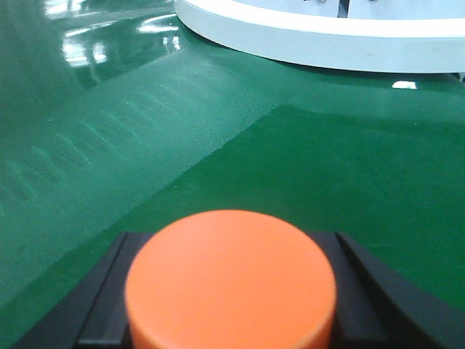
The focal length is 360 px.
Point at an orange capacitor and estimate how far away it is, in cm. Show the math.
Position in the image: (227, 279)
Edge pixels: (127, 279), (334, 279)
Size in the image = 334 − 127 = 207 px
Actual size ≈ 4.5 cm
Depth = focal length × actual size / size in the image = 360 × 4.5 / 207 = 7.8 cm
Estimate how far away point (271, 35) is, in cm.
34.1
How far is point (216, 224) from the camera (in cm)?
9.1
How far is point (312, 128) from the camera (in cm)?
28.3
